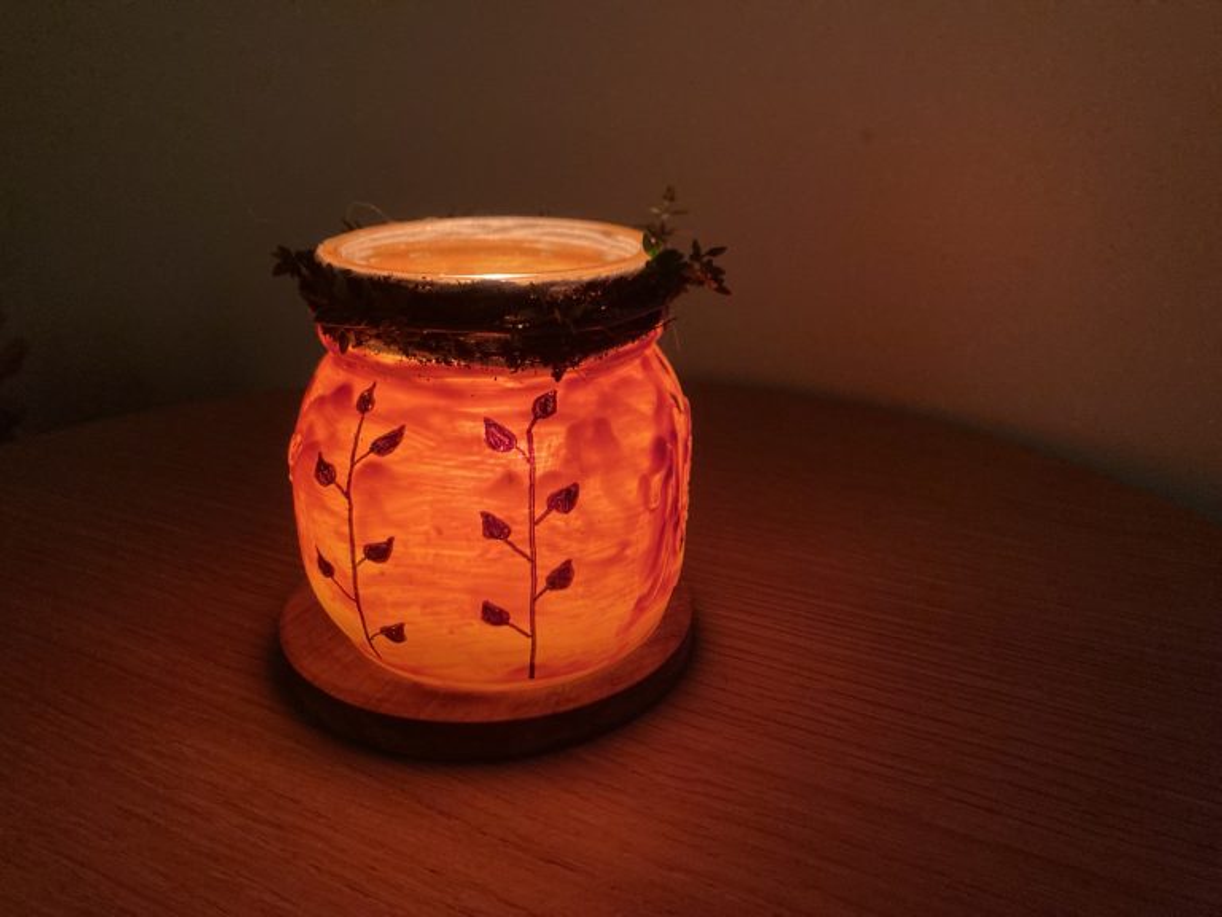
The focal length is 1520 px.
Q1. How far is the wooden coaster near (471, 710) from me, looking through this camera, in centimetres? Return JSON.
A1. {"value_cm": 35.2}

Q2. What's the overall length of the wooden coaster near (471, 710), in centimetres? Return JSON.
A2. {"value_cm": 8.6}

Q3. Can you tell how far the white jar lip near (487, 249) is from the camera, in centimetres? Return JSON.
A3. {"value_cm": 37.5}

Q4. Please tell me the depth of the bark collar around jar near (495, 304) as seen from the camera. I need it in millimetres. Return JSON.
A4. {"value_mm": 314}

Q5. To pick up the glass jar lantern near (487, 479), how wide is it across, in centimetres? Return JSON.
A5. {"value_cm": 8.6}

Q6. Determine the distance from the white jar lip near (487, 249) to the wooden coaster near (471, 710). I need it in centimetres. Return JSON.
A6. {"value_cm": 11.2}

